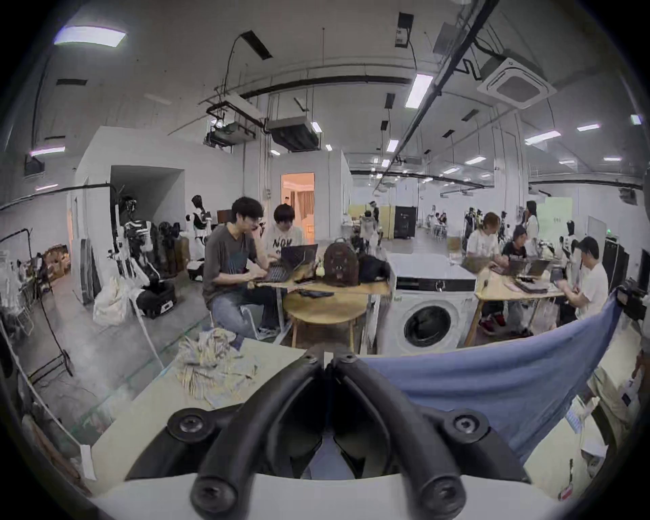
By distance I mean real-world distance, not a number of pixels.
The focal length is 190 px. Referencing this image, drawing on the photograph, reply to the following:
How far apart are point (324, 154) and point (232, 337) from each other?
590.8 cm

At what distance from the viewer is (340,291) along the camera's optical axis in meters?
1.195

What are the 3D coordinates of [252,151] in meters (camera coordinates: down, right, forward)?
(-3.285, -2.212, 4.966)

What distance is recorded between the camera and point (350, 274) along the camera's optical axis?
1.216 meters

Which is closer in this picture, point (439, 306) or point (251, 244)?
point (439, 306)

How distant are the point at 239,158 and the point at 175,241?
3.222 m

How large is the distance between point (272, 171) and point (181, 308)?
16.565ft

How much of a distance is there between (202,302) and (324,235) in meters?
4.188

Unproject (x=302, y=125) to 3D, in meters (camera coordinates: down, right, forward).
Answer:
(-3.259, -0.541, 3.884)

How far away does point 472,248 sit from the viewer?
70.27 inches

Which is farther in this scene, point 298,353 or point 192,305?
point 192,305

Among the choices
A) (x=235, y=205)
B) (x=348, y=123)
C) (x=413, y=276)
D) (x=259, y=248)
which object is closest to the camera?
(x=413, y=276)

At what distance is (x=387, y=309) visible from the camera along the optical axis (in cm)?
123.9

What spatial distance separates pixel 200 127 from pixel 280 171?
294.5 cm

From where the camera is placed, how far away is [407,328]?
3.930ft

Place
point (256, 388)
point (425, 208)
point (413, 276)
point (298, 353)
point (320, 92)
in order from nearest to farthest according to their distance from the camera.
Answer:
point (256, 388) < point (298, 353) < point (413, 276) < point (320, 92) < point (425, 208)

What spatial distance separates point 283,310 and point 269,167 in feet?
17.625

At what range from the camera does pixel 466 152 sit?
534.4cm

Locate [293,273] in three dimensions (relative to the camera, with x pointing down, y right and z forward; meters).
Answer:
(0.093, -0.235, 1.387)

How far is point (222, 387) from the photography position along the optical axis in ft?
1.794

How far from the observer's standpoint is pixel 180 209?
11.713 feet

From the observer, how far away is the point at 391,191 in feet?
23.480

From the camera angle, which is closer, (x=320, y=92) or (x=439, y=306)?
(x=439, y=306)
